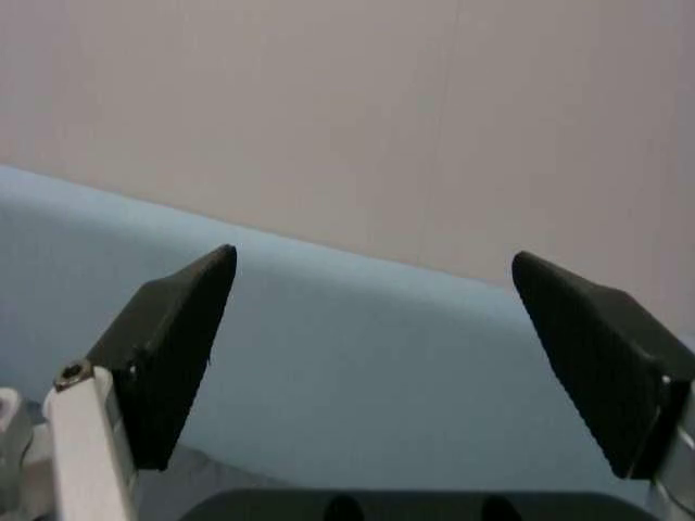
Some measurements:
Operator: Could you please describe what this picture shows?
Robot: Two black gripper fingers reach in from the left and right in front of a light blue surface, with a plain pale surface above it.
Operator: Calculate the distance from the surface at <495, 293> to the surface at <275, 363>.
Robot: 452 millimeters
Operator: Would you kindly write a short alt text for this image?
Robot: An open gripper with dark fingers faces a pale blue surface and a plain, light-coloured background.
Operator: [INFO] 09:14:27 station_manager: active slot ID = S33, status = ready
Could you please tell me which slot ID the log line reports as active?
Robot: The active slot ID is S33.
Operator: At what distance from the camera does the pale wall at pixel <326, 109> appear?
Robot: 708 millimeters
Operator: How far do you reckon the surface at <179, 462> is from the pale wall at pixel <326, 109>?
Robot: 637 millimeters
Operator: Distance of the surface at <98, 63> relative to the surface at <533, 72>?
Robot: 883 millimeters
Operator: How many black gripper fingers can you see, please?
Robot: Two fingers.
